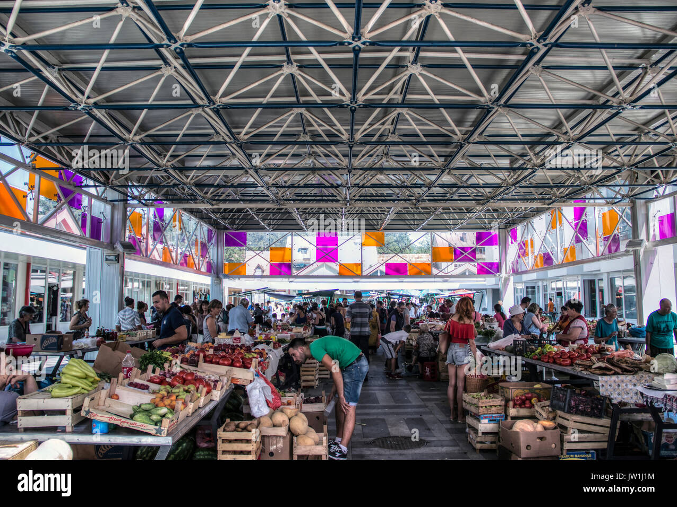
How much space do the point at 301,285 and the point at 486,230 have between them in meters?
11.1

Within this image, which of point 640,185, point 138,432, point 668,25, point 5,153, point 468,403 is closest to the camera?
point 138,432

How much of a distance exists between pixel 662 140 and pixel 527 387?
848 centimetres

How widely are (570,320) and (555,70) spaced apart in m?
4.73

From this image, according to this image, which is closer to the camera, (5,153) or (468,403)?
(468,403)

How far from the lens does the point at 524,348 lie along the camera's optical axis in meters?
7.70

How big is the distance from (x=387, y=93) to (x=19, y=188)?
8.71m

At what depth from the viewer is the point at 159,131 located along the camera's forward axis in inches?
427

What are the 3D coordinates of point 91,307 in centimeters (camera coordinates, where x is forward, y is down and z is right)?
(1383, 167, -761)

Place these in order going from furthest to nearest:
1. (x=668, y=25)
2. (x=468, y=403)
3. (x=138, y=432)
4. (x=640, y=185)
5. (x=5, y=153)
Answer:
(x=640, y=185) → (x=5, y=153) → (x=668, y=25) → (x=468, y=403) → (x=138, y=432)

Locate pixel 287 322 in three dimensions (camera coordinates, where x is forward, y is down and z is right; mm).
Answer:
(15178, 2333, -1717)

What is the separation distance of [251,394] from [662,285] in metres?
14.1

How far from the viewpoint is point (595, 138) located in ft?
36.9

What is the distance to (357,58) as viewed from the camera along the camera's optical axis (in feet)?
21.9

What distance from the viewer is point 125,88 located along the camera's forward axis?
7746 mm

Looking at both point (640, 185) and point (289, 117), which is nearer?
point (289, 117)

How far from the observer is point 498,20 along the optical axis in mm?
7131

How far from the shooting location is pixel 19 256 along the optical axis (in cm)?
1223

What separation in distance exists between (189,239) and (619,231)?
18185mm

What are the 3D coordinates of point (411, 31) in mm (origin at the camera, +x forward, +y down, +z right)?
(6271, -3093, 1017)

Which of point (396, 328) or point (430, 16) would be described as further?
point (396, 328)

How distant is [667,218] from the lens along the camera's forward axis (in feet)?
46.0

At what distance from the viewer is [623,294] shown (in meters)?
16.4
